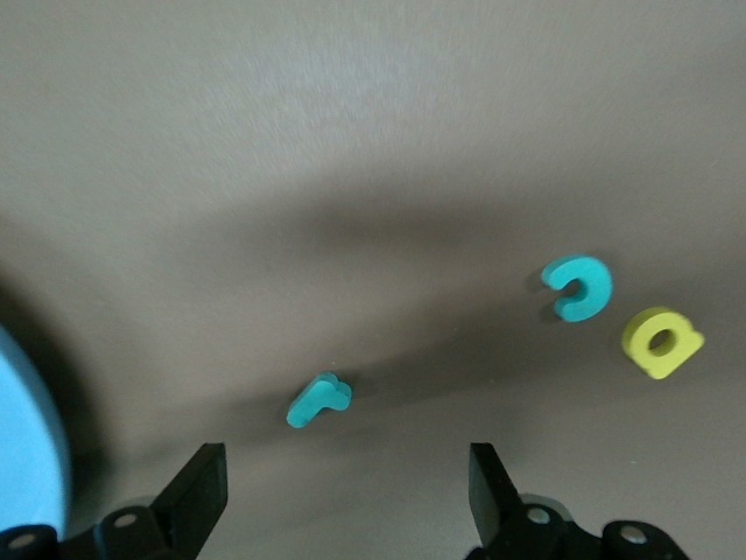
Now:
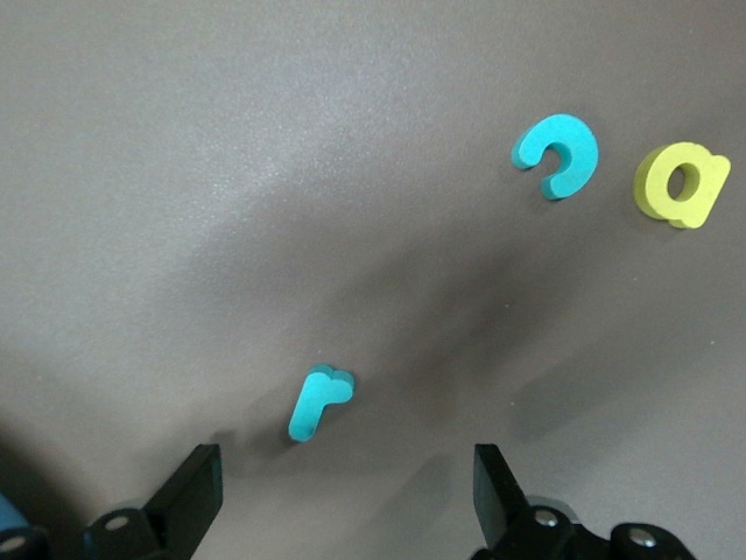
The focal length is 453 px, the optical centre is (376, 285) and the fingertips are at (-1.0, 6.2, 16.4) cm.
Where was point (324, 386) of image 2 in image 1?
[327, 392]
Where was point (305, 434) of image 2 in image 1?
[300, 423]
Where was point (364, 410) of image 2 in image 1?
[354, 419]
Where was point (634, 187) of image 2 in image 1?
[624, 331]
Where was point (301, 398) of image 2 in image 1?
[304, 393]
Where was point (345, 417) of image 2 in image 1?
[337, 420]
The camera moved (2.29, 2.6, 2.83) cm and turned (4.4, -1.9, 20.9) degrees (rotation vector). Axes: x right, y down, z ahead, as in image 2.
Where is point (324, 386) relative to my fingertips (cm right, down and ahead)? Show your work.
In image 1: (327, 392)
Lens distortion: small
Corrected for the turn = (327, 392) rotated by (-4.4, 1.9, -20.9) degrees = (389, 437)
Shift in x = 389 - 324 = 65 px
Pixels from centre = 389 - 376 = 13 px
Depth = (focal length × move right - pixels from centre × move ahead) / shift = (453 × 2.29 - 13 × 2.83) / 65 = (1037.37 - 36.79) / 65 = 1000.58 / 65 = 15.4 cm
Right of the camera = (x - centre x) × depth / focal length = (324 - 376) × 15.4 / 453 = -1.8 cm
Down from the camera = (y - centre y) × depth / focal length = (386 - 285) × 15.4 / 453 = 3.4 cm
Offset = (right, down, depth) - fingertips = (-1.8, 3.4, 15.4) - (-1.0, 6.2, 16.4) = (-0.8, -2.8, -1.0) cm
Between the fingers? no
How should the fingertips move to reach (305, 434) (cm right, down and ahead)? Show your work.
In image 1: (300, 423)
Lens distortion: small
Corrected for the turn = (300, 423) rotated by (-4.4, 1.9, -20.9) degrees = (375, 477)
Shift in x = 375 - 305 = 70 px
Pixels from centre = 375 - 376 = -1 px
Depth = (focal length × move right - pixels from centre × move ahead) / shift = (453 × 2.29 - (-1) × 2.83) / 70 = (1037.37 - (-2.83)) / 70 = 1040.2 / 70 = 14.9 cm
Right of the camera = (x - centre x) × depth / focal length = (305 - 376) × 14.9 / 453 = -2.3 cm
Down from the camera = (y - centre y) × depth / focal length = (434 - 285) × 14.9 / 453 = 4.9 cm
Offset = (right, down, depth) - fingertips = (-2.3, 4.9, 14.9) - (-1.0, 6.2, 16.4) = (-1.3, -1.3, -1.5) cm
Between the fingers? maybe
